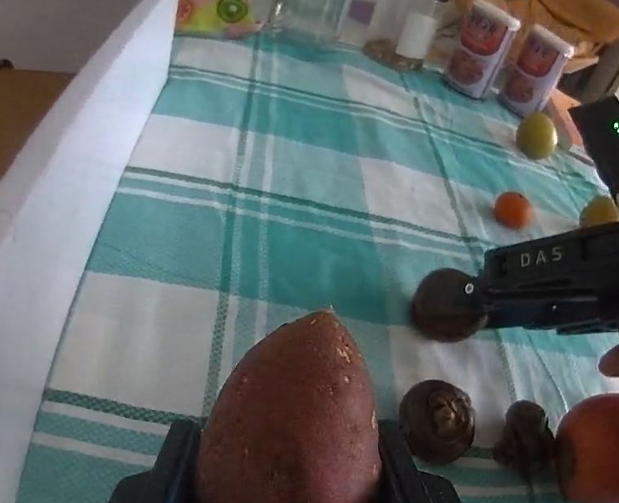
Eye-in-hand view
**Is the surface at (x=350, y=260) or the surface at (x=507, y=308) the nearer one?
A. the surface at (x=507, y=308)
B. the surface at (x=350, y=260)**
A. the surface at (x=507, y=308)

**So how far away from us is the surface at (x=162, y=422) in this picture?
A. 8.5 in
B. 5.7 in**
A. 8.5 in

**Depth reading at the surface at (x=612, y=502)?
A. 8.3 in
B. 5.0 in**
A. 8.3 in

**Between the surface at (x=508, y=389) and the surface at (x=172, y=488), which is further from where the shot was taken?
A. the surface at (x=508, y=389)
B. the surface at (x=172, y=488)**
A. the surface at (x=508, y=389)

**I need to know if the surface at (x=118, y=195) is closer than 20 in to the camera.
A. No
B. Yes**
B. Yes

**Can you measure the surface at (x=172, y=488) to the surface at (x=118, y=195)?
A. 6.4 in
B. 10.4 in**
B. 10.4 in

**how far between the surface at (x=508, y=389) and the surface at (x=350, y=260)
A. 10.6 in
B. 5.2 in**
B. 5.2 in

**If you measured straight from the surface at (x=162, y=422) to the surface at (x=507, y=308) with a ruler, what would you get?
A. 7.8 in
B. 5.4 in**
A. 7.8 in

